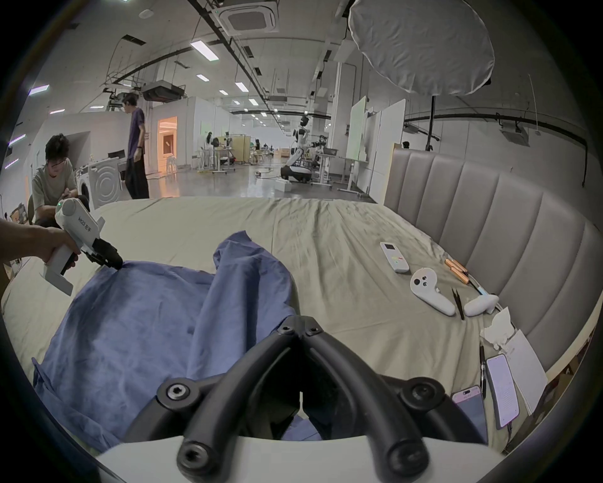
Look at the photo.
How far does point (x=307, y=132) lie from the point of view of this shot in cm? About 345.9 cm
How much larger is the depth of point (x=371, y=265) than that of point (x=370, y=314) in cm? About 13.6 cm
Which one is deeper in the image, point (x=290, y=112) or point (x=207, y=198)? Point (x=290, y=112)
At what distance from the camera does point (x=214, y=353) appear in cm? About 19.2 cm
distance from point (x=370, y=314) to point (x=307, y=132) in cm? About 405.1 cm
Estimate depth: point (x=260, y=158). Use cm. About 603.9 cm
